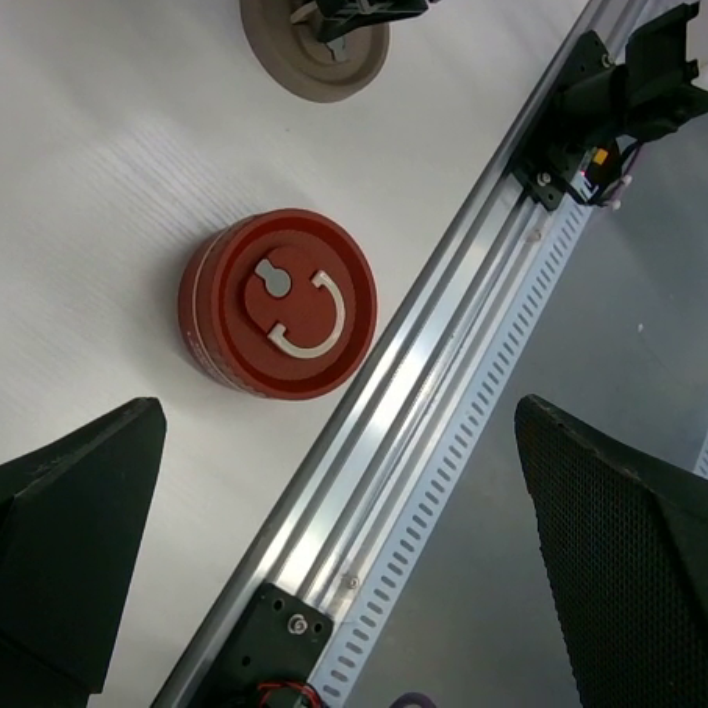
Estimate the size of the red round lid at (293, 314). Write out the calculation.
Real size ≈ 11.2 cm
Opposite edges: (293, 210), (293, 399)
Size in pixels = 399 − 210 = 189 px
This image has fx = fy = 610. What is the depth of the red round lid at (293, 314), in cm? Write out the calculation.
Distance from the camera = focal length × real size ÷ size in pixels = 610 × 11.2 ÷ 189 = 36.1 cm
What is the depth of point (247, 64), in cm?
41.6
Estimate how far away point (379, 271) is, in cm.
47.8
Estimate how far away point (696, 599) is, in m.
0.07
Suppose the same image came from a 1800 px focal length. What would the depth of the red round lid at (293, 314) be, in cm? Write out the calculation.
Distance from the camera = focal length × real size ÷ size in pixels = 1800 × 11.2 ÷ 189 = 106.7 cm
